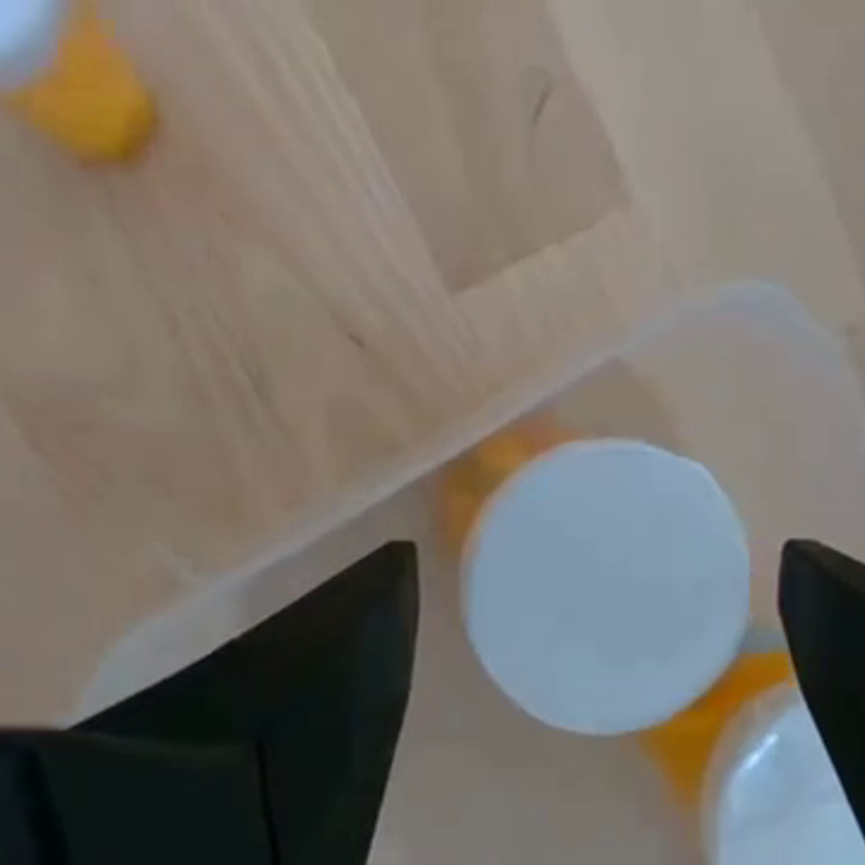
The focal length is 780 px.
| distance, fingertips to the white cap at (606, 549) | 0.3 in |
